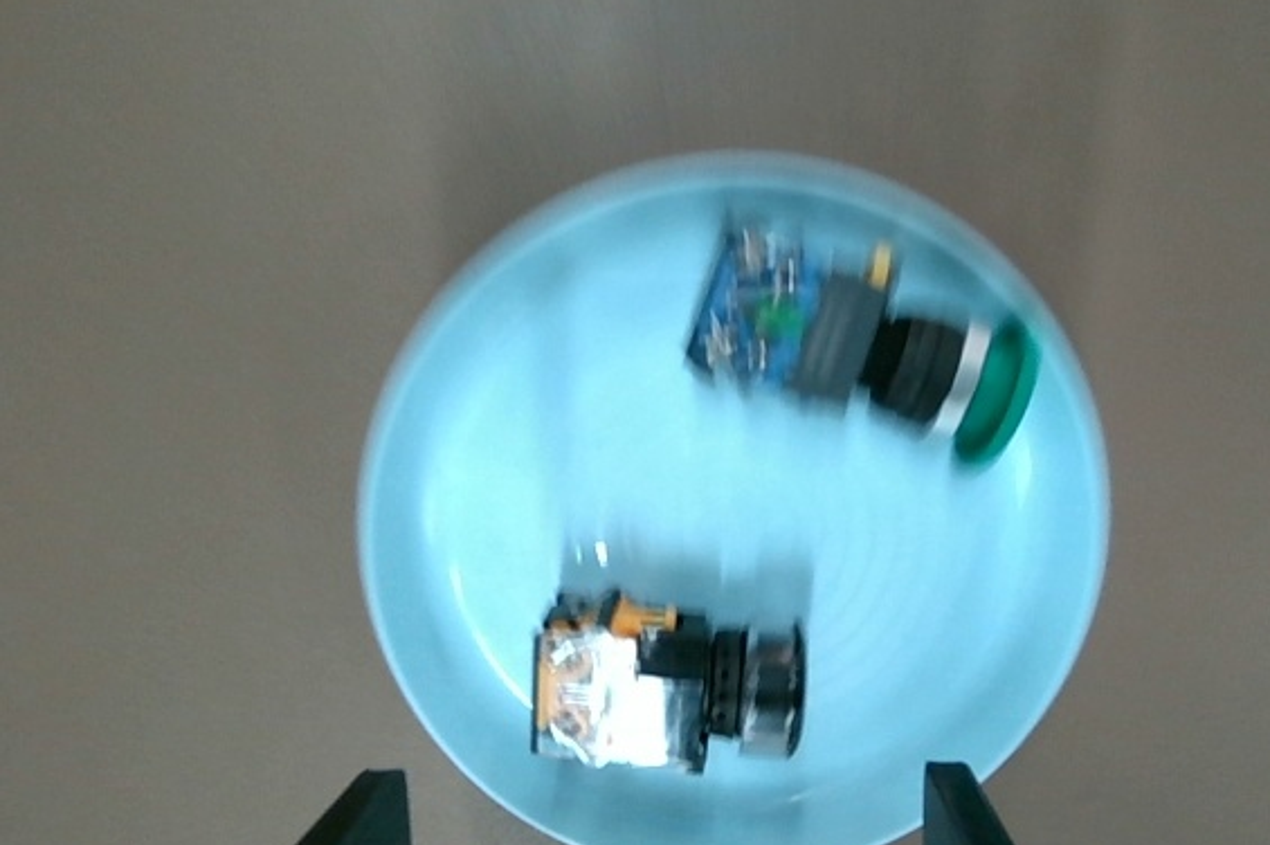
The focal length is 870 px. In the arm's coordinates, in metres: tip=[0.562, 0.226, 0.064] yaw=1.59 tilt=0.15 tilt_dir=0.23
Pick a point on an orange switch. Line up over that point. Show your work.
Orange switch: pixel (668, 691)
Spot straight below the gripper: (677, 662)
Gap right in the image ≈ -0.002 m
Gap up in the image ≈ -0.007 m
Image right, in the arm's axes = (cos(yaw), sin(yaw)) = (cos(1.59), sin(1.59)) = (-0.019, 1.000)
Image up, in the arm's axes = (-sin(yaw), cos(yaw)) = (-1.000, -0.019)
Move = gap right × image right + gap up × image up = -0.002 × (-0.019, 1.000) + (-0.007) × (-1.000, -0.019) = (0.007, -0.002) m
Goal = tip + move = (0.562, 0.226) + (0.007, -0.002) = (0.569, 0.224) m
Distance to move = √(0.007² + (-0.002)²) = 0.007 m
Lined up already (within 0.02 m)? 0.007 < 0.02, so yes
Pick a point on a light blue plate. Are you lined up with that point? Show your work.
Light blue plate: pixel (450, 493)
Spot straight below the gripper: (677, 662)
Gap right in the image ≈ -0.058 m
Gap up in the image ≈ 0.037 m
Image right, in the arm's axes = (cos(yaw), sin(yaw)) = (cos(1.59), sin(1.59)) = (-0.019, 1.000)
Image up, in the arm's axes = (-sin(yaw), cos(yaw)) = (-1.000, -0.019)
Move = gap right × image right + gap up × image up = -0.058 × (-0.019, 1.000) + 0.037 × (-1.000, -0.019) = (-0.036, -0.059) m
Goal = tip + move = (0.562, 0.226) + (-0.036, -0.059) = (0.526, 0.167) m
Distance to move = √((-0.036)² + (-0.059)²) = 0.069 m
Lined up (within 0.02 m)? 0.069 ≥ 0.02, so no
